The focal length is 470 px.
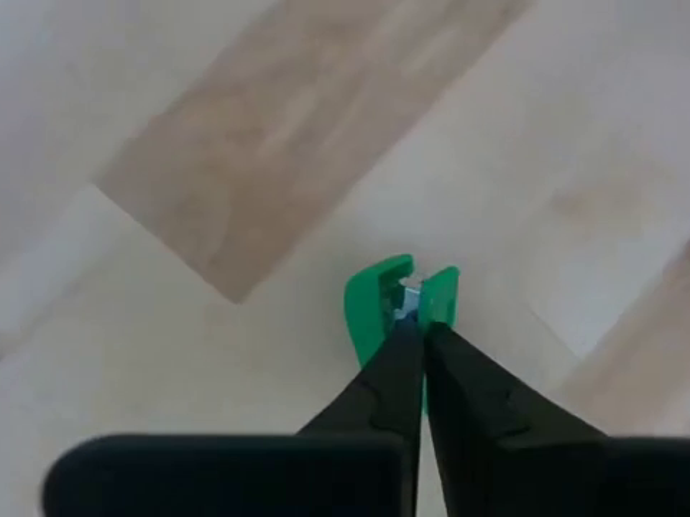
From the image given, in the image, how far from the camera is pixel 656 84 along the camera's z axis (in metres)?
0.131

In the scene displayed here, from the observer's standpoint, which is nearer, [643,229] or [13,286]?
[13,286]

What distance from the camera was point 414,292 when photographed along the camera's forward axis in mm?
109

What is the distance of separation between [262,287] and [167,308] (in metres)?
0.024

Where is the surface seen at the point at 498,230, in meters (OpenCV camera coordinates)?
(0.043, -0.008, 0.129)

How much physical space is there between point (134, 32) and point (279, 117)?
0.038 metres

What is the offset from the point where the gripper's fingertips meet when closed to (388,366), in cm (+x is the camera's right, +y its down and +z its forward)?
(-1.1, -0.1, -2.9)

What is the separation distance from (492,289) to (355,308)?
0.133 ft

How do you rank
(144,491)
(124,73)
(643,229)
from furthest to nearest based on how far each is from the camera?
(643,229), (124,73), (144,491)

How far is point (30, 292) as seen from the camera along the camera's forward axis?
11.5cm

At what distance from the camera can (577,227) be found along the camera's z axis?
0.433ft

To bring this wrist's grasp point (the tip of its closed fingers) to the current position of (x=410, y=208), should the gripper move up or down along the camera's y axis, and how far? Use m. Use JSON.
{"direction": "up", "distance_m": 0.032}

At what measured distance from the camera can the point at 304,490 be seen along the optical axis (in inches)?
1.42

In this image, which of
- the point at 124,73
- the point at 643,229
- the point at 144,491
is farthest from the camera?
the point at 643,229

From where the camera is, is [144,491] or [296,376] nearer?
[144,491]

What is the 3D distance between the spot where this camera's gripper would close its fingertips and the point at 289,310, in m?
0.037

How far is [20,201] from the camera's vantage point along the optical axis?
0.113 metres

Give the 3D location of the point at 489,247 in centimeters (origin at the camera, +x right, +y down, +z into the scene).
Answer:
(4.1, -0.3, 12.9)

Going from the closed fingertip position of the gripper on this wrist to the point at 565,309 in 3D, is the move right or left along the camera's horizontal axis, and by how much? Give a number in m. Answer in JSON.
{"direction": "right", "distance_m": 0.047}

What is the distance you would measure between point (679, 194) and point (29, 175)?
17.6 cm

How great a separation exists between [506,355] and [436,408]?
0.181ft

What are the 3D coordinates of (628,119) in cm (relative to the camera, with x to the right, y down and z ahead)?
(8.3, -4.1, 13.1)

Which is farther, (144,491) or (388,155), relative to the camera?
(388,155)

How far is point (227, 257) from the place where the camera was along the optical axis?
4.74 inches

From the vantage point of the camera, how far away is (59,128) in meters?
0.113

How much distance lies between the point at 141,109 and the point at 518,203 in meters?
0.100

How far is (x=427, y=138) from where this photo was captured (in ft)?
0.407
